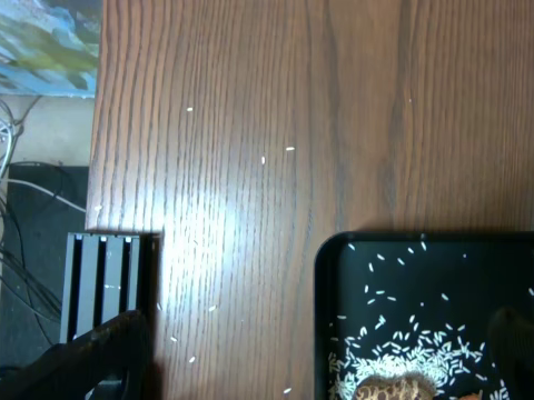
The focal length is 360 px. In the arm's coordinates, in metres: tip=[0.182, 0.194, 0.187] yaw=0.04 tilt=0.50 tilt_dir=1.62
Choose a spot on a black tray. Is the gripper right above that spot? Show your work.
Black tray: pixel (481, 268)
Going straight down, the gripper lands at: (319, 258)
Error right in the picture ≈ 0.129 m
Error up in the picture ≈ -0.010 m
Picture right, in the arm's axes = (cos(yaw), sin(yaw)) = (cos(0.04), sin(0.04)) = (0.999, 0.040)
Picture up, in the arm's axes = (-sin(yaw), cos(yaw)) = (-0.040, 0.999)
Move = error right × picture right + error up × picture up = 0.129 × (0.999, 0.040) + (-0.010) × (-0.040, 0.999) = (0.129, -0.005) m
Goal = tip + move = (0.182, 0.194) + (0.129, -0.005) = (0.311, 0.189) m
Length of the move = √(0.129² + (-0.005)²) = 0.129 m
Lined up (within 0.02 m)? 0.129 ≥ 0.02, so no
